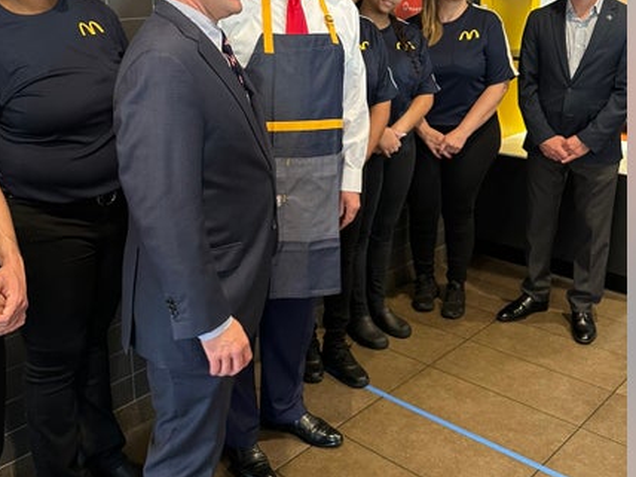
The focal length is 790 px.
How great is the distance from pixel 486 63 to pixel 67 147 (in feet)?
7.35

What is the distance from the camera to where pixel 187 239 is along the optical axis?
1.72 metres

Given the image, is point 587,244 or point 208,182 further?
point 587,244

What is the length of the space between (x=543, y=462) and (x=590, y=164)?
1.50 metres

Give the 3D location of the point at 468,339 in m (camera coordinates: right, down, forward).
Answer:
(0.70, 0.46, 3.83)

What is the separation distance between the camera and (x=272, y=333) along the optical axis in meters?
2.83

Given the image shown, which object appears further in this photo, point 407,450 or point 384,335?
point 384,335

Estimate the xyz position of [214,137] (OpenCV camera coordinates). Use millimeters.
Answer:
(-242, -237, 1817)

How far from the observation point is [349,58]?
2742mm

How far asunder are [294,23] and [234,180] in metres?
0.92

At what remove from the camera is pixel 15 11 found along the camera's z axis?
2170 millimetres

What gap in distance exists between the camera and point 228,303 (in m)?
1.84

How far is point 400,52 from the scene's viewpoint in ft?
11.6

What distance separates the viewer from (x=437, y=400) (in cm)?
329

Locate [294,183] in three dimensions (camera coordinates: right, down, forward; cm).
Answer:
(-8, -18, 259)

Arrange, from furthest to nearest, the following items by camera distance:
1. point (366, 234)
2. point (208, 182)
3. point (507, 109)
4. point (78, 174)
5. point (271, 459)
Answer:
point (507, 109) → point (366, 234) → point (271, 459) → point (78, 174) → point (208, 182)

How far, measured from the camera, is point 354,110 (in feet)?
9.31

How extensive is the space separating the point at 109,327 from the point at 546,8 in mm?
2495

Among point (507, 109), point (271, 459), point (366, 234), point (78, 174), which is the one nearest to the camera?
point (78, 174)

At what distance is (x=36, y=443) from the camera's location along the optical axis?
244 cm

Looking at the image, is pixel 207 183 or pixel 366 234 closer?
pixel 207 183

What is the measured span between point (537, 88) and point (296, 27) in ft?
5.53

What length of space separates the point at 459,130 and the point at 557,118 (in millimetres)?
458
